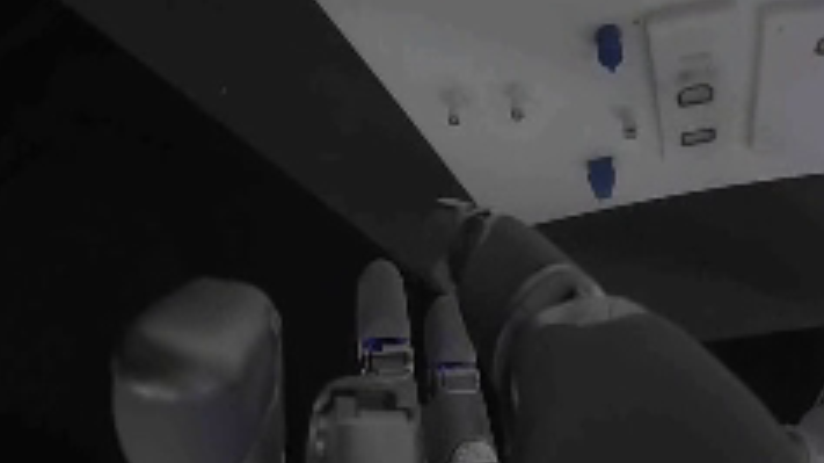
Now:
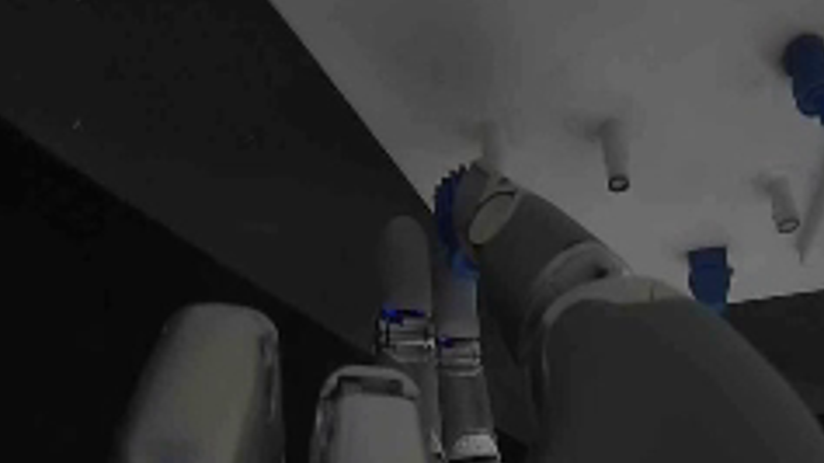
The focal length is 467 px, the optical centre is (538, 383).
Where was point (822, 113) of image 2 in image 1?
[611, 65]
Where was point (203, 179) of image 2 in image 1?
[297, 125]
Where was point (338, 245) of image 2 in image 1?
[374, 166]
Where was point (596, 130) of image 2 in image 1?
[507, 90]
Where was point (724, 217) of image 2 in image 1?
[601, 136]
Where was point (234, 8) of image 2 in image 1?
[326, 39]
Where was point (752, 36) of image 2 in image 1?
[574, 32]
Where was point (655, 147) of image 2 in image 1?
[542, 96]
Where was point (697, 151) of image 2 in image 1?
[567, 96]
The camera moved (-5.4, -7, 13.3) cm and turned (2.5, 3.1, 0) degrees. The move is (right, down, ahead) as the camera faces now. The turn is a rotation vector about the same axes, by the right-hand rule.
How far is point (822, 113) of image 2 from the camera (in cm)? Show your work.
In image 1: (611, 65)
Lens distortion: too large to triangulate
Depth ≈ 11.1 cm
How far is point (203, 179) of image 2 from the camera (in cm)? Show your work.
In image 1: (297, 125)
Lens distortion: too large to triangulate
Depth ≈ 15.0 cm
